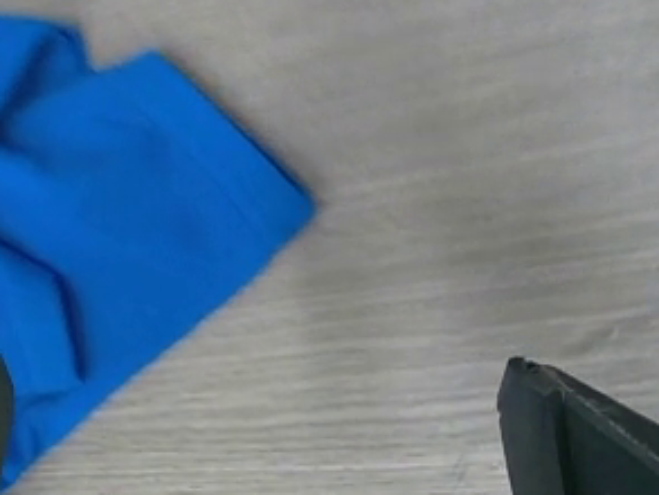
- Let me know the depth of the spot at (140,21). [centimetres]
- 28.3 centimetres.
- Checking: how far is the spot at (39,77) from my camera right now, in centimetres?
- 28.3 centimetres.
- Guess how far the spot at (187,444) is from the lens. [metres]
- 0.289 metres.
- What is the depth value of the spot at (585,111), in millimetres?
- 246 millimetres.
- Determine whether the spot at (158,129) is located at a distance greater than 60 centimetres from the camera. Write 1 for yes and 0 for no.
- 0
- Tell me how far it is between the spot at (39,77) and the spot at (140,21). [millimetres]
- 38 millimetres.
